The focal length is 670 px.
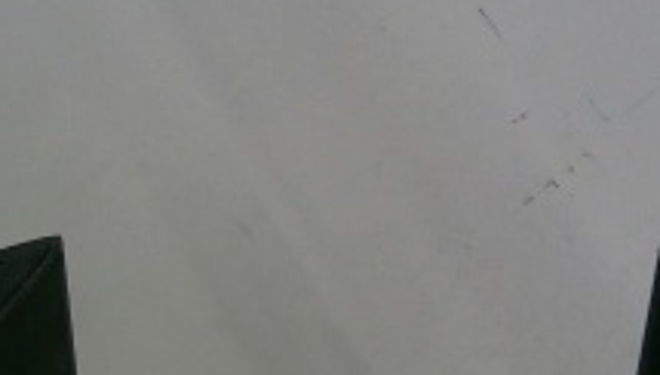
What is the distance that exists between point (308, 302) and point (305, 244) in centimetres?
2.1

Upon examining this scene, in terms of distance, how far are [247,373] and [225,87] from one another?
0.105 metres

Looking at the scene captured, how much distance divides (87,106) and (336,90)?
0.093 m

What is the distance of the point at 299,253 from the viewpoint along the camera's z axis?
240mm

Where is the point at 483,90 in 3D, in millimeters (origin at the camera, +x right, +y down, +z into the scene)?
(58, -36, 260)

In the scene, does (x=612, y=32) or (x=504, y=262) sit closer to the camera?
(x=504, y=262)

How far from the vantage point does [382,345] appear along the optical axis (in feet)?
0.771

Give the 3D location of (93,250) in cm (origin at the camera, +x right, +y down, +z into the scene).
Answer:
(-8.5, 2.3, 23.5)

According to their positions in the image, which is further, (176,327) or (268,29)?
(268,29)

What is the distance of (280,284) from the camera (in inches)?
9.34

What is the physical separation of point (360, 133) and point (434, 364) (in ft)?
0.288

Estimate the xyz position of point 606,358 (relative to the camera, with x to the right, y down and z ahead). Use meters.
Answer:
(0.099, 0.061, 0.240)

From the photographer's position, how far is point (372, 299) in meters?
0.239

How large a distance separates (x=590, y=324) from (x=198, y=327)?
0.141 metres

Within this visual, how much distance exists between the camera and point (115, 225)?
237 millimetres

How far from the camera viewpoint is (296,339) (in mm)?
233

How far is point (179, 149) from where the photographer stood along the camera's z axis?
0.246m

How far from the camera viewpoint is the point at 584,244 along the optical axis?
0.818 feet

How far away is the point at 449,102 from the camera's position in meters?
0.258

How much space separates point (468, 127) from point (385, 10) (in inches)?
2.19
